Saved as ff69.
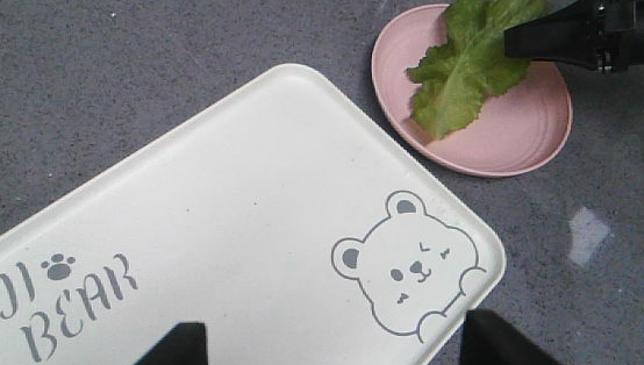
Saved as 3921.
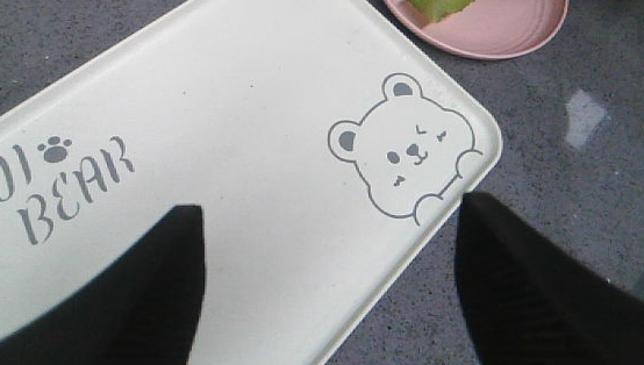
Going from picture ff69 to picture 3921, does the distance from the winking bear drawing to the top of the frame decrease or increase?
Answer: Decrease.
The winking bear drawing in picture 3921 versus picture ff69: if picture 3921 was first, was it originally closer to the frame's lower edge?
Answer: No.
